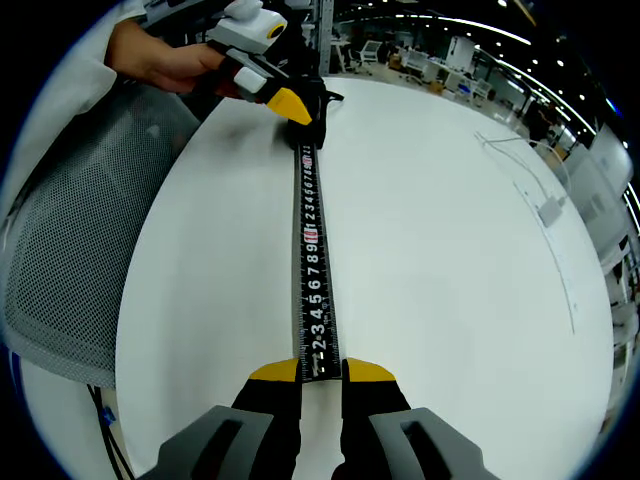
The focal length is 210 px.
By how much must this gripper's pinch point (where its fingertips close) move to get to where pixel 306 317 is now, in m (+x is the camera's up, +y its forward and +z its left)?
(0.020, 0.010, 0.015)

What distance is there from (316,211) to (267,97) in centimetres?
14.2

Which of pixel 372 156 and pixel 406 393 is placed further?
pixel 372 156

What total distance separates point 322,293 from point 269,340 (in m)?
0.050

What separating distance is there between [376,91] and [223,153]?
41.0 centimetres

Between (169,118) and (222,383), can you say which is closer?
(222,383)

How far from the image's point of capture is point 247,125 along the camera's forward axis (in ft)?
0.861

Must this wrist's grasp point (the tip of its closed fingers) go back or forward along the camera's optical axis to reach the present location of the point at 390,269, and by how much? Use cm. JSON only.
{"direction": "forward", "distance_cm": 3.4}

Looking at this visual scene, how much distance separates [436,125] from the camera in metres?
0.316

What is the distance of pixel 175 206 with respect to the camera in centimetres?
18.3

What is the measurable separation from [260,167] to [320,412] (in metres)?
0.230

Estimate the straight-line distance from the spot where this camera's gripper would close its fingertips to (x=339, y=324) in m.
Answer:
0.021

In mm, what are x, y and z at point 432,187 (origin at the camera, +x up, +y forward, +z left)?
(77, 212, -126)

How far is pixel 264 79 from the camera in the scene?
0.164m

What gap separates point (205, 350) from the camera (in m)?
0.125

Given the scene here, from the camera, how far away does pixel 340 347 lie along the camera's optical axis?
0.133m

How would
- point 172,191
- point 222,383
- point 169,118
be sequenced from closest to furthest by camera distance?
point 222,383 < point 172,191 < point 169,118

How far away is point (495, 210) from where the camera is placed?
200 millimetres

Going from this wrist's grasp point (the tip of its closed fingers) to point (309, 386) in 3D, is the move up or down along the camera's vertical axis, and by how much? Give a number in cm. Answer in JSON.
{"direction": "down", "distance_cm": 2.5}

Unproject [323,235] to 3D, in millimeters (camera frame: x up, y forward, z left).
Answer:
(15, 172, -1)

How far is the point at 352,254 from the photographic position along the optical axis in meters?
0.165

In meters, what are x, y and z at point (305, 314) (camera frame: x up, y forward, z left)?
(-0.040, 0.137, 0.012)

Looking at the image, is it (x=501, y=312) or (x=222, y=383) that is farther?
(x=501, y=312)

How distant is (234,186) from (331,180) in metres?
0.101

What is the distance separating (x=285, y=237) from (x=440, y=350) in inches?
5.98

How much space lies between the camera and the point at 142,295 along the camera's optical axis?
138mm

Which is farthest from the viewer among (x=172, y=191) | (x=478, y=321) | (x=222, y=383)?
(x=172, y=191)
